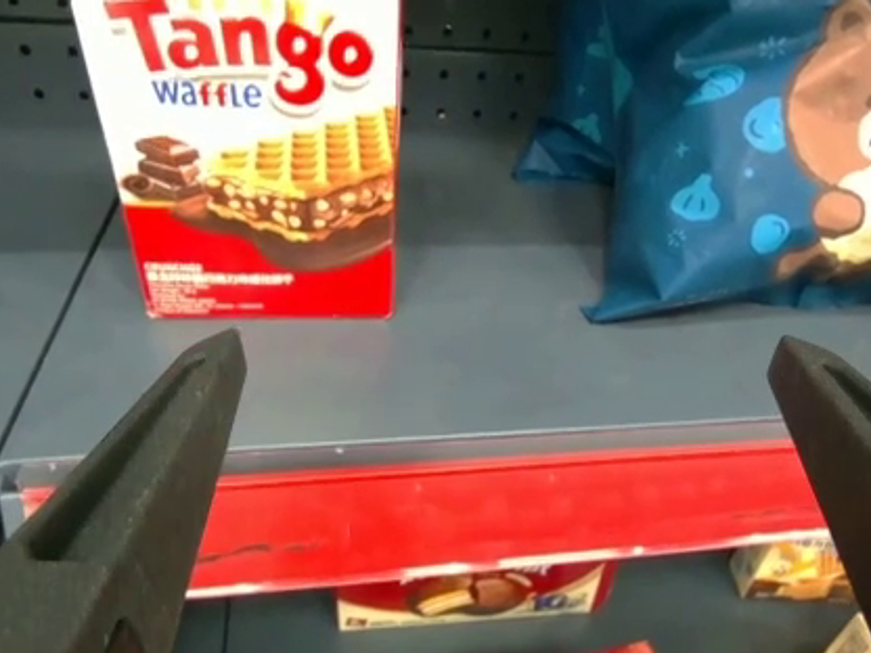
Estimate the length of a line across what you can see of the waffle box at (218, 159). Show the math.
True span ≈ 9.5 cm
Opposite edges: (112, 159), (394, 159)
Apparent span = 394 − 112 = 282 px
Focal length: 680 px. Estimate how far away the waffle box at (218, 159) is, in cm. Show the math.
Distance from the camera = focal length × true span / apparent span = 680 × 9.5 / 282 = 22.9 cm
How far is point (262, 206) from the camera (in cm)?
24.1
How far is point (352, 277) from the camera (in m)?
0.26
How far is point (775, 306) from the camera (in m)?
0.31
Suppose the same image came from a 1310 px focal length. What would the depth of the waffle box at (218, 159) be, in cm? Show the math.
Distance from the camera = focal length × true span / apparent span = 1310 × 9.5 / 282 = 44.1 cm
